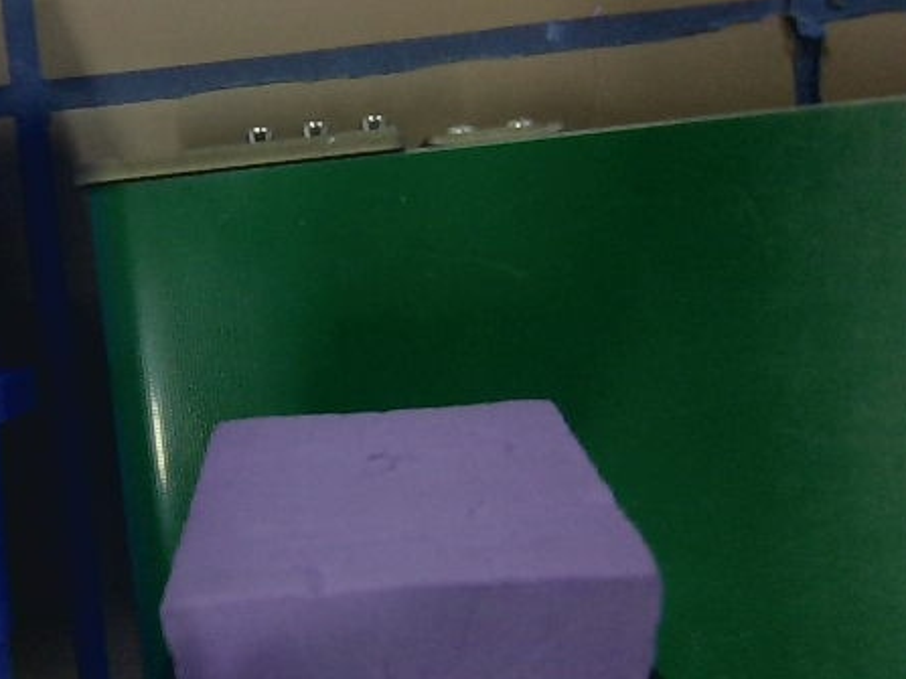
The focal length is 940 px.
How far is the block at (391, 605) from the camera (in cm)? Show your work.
True span ≈ 6.2 cm
Edges: (163, 605), (659, 605)
Span in the image = 659 − 163 = 496 px
Distance = focal length × true span ÷ span in the image = 940 × 6.2 ÷ 496 = 11.8 cm
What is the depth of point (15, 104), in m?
0.271
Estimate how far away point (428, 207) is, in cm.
21.1
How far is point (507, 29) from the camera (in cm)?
27.1
